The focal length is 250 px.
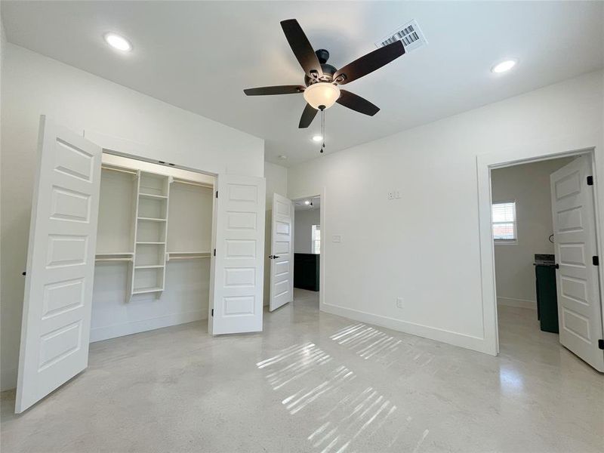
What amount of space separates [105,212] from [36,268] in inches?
61.3

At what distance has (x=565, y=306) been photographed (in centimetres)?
290

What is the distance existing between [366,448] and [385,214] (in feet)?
9.49

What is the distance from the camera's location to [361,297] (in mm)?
4004

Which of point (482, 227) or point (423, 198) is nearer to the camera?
point (482, 227)

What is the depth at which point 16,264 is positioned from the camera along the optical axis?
2.11m

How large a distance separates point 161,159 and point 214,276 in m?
1.55

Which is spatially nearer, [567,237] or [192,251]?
[567,237]

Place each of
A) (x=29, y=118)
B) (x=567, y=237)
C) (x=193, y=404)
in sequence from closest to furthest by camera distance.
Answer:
(x=193, y=404) → (x=29, y=118) → (x=567, y=237)

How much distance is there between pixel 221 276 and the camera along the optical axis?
329cm

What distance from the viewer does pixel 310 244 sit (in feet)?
29.6

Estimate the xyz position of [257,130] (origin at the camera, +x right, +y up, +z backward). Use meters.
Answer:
(-0.66, 1.41, -3.71)

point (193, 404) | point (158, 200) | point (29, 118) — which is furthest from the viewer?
point (158, 200)

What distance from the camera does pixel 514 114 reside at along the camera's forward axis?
276 cm

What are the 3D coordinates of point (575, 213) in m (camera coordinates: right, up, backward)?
(2.90, 0.14, -2.67)

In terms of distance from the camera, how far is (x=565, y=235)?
2.88 metres

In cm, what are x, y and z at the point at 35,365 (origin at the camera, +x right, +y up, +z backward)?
(-192, -100, -182)

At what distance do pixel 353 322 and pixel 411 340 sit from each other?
924 mm

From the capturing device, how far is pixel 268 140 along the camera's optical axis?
4.02m

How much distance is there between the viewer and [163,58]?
228 centimetres

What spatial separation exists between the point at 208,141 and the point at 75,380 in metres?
2.84

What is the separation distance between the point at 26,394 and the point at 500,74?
4667 mm

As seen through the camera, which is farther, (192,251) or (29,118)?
(192,251)
